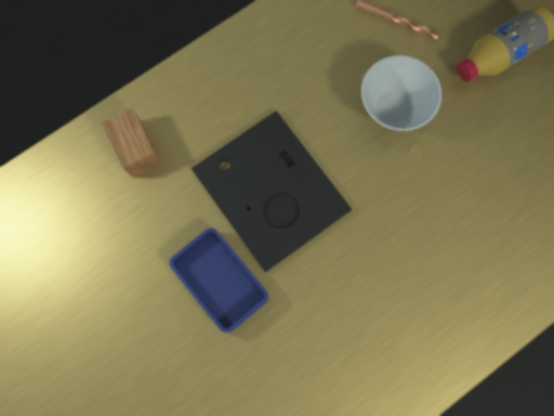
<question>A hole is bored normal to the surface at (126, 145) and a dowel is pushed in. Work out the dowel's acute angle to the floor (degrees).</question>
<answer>90</answer>
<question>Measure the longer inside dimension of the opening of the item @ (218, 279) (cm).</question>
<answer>11.4</answer>
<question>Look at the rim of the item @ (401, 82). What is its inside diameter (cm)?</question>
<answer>10.3</answer>
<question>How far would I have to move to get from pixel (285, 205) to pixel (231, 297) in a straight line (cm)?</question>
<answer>14.5</answer>
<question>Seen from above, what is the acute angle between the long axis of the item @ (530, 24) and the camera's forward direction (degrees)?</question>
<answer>57</answer>
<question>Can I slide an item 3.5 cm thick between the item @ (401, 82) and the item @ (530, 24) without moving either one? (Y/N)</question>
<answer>Y.</answer>
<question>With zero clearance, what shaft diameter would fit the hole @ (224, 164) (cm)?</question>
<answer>1.5</answer>
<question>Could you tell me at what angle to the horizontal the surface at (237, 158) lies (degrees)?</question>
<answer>0</answer>
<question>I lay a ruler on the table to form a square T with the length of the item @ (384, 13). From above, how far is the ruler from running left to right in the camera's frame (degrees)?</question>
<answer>65</answer>
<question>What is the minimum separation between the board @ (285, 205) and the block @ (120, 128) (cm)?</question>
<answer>4.3</answer>
